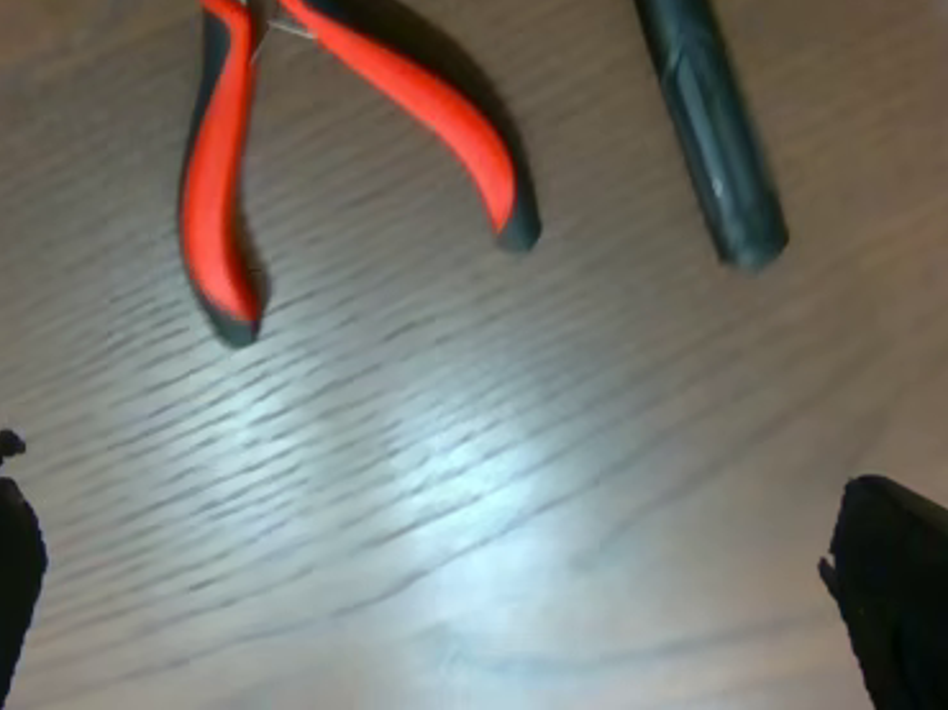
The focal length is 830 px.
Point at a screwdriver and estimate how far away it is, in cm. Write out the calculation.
Location: (734, 185)
Edges: (646, 35), (711, 12)
Size in the image = sqrt((711 - 646)^2 + (35 - 12)^2) = 69 px
True size ≈ 1.4 cm
Depth = focal length * true size / size in the image = 830 * 1.4 / 69 = 16.8 cm
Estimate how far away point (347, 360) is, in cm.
20.8
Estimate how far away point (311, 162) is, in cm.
19.0
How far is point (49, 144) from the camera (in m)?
0.186
